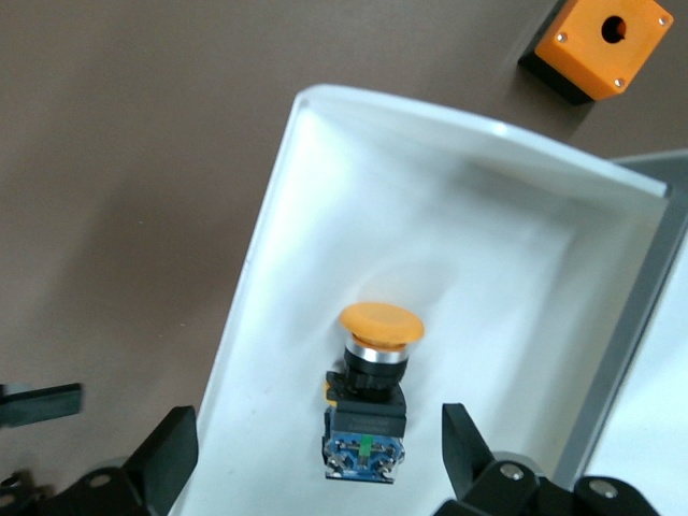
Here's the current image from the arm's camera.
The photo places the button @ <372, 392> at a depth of 189mm.
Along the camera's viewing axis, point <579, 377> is 173mm out.
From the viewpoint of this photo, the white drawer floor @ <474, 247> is 205mm away.
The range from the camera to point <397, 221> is 199mm.
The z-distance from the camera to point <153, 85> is 380mm.
